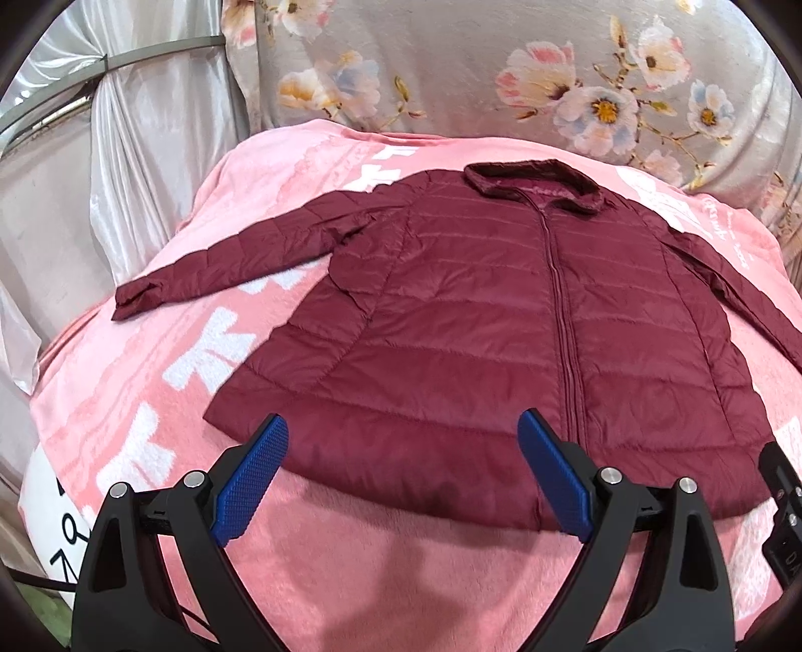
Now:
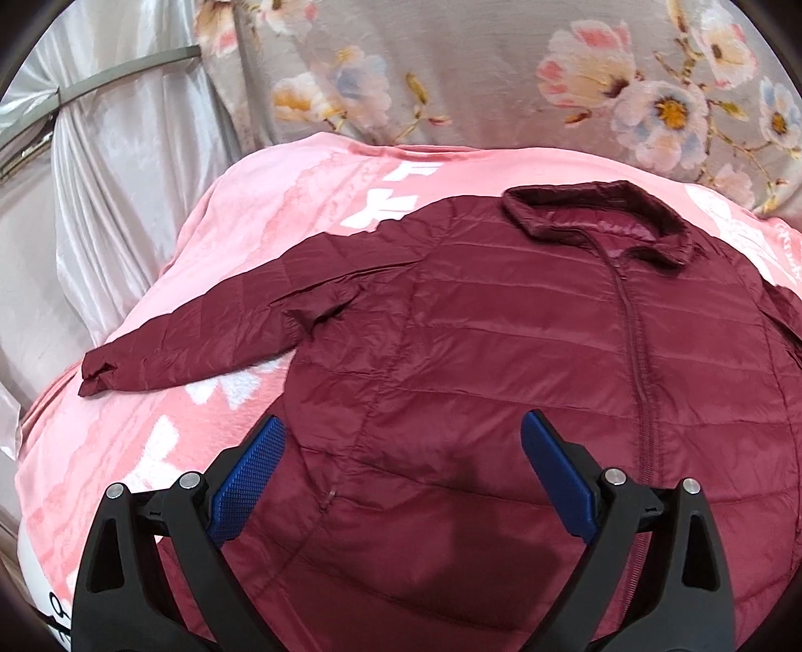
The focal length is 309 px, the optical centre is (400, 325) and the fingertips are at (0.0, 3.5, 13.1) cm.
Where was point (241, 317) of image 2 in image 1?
[284, 238]
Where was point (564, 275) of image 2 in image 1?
[505, 215]
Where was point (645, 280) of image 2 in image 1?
[563, 220]
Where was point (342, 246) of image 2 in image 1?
[352, 197]
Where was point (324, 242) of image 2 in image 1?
[338, 195]
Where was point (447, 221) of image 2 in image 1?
[425, 184]
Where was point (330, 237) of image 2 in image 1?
[343, 192]
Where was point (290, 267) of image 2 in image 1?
[314, 209]
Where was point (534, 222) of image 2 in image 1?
[485, 185]
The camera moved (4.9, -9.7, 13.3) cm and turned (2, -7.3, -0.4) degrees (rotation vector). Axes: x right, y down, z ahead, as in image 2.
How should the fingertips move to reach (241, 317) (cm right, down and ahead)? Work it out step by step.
In image 1: (284, 238)
Lens distortion: small
With the camera's turn undone = (284, 238) rotated by (-2, 7.3, 0.4) degrees = (328, 252)
Shift in x = 328 - 241 = 87 px
Pixels from centre = 328 - 400 = -72 px
Depth = (focal length * move right - pixels from centre * move ahead) / shift = (309 * 4.9 - (-72) * 13.3) / 87 = (1514.1 - (-957.6)) / 87 = 2471.7 / 87 = 28.4 cm
Right of the camera: about -16.1 cm
Down from the camera: about -0.9 cm
From the fingertips = (right, down, depth) - fingertips = (-16.1, -0.9, 28.4) - (0.0, 3.5, 13.1) = (-16.1, -4.4, 15.3) cm
Is that point where the fingertips would close? no
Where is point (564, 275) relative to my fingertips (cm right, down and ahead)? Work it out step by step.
In image 1: (505, 215)
Lens distortion: too large to triangulate
Estimated depth: about 24.8 cm
Right of the camera: about 14.8 cm
Down from the camera: about -4.6 cm
From the fingertips = (right, down, depth) - fingertips = (14.8, -4.6, 24.8) - (0.0, 3.5, 13.1) = (14.8, -8.1, 11.7) cm
Is that point where the fingertips would close? no
